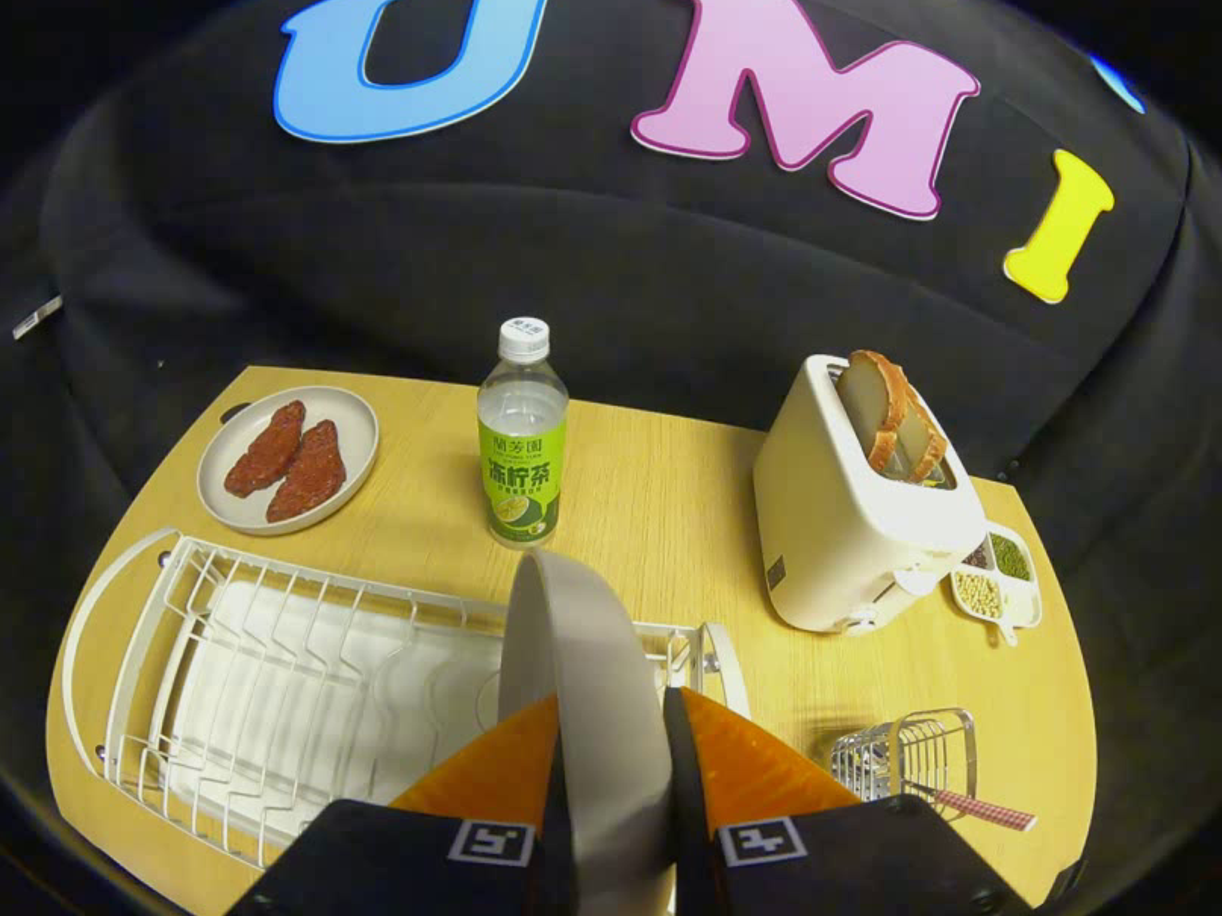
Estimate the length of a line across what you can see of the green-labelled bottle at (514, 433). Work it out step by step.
True size ~ 5.9 cm
Endpoints: (477, 433), (565, 433)
Size in pixels = 565 - 477 = 88 px
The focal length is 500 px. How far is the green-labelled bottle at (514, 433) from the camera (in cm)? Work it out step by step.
Depth = focal length * true size / size in pixels = 500 * 5.9 / 88 = 33.5 cm
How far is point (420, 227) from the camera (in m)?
0.42
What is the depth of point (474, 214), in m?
0.41
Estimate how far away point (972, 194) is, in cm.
35.6
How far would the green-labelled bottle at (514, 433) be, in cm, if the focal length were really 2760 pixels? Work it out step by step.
Depth = focal length * true size / size in pixels = 2760 * 5.9 / 88 = 185.0 cm
